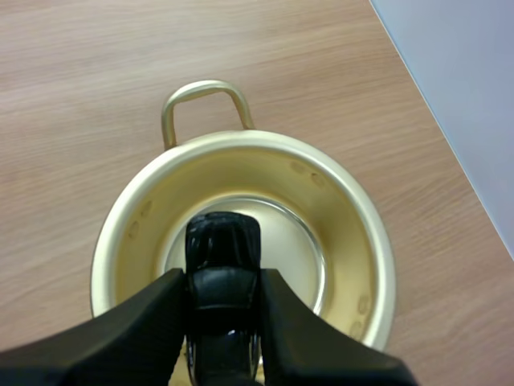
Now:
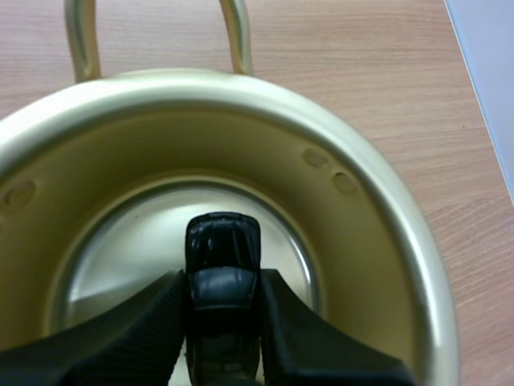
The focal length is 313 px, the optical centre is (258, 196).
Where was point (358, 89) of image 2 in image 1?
[333, 116]
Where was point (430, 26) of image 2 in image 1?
[382, 61]
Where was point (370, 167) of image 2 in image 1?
[328, 167]
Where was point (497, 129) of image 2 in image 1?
[445, 126]
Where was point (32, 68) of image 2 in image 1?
[124, 143]
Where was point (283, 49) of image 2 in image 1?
[276, 99]
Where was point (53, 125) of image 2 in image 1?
[160, 171]
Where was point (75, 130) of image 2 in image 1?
[169, 172]
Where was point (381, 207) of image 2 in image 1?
[337, 188]
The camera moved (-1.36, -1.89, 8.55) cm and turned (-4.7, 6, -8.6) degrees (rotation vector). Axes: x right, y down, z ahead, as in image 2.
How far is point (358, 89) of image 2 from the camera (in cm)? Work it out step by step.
Same point in image 1: (333, 116)
Lens distortion: small
With the camera's turn undone = (333, 116) rotated by (4.7, -6, 8.6) degrees = (313, 100)
Shift in x = 313 - 358 = -45 px
Pixels from centre = 313 - 258 = 55 px
Depth = (focal length * move right - pixels from centre * move ahead) / shift = (313 * (-1.36) - 55 * 8.55) / (-45) = (-425.68 - 470.25) / (-45) = -895.93 / (-45) = 19.9 cm
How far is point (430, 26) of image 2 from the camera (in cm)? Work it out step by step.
Same point in image 1: (382, 61)
Lens distortion: small
With the camera's turn undone = (382, 61) rotated by (4.7, -6, 8.6) degrees = (370, 53)
Shift in x = 370 - 430 = -60 px
Pixels from centre = 370 - 258 = 112 px
Depth = (focal length * move right - pixels from centre * move ahead) / shift = (313 * (-1.36) - 112 * 8.55) / (-60) = (-425.68 - 957.6) / (-60) = -1383.28 / (-60) = 23.1 cm
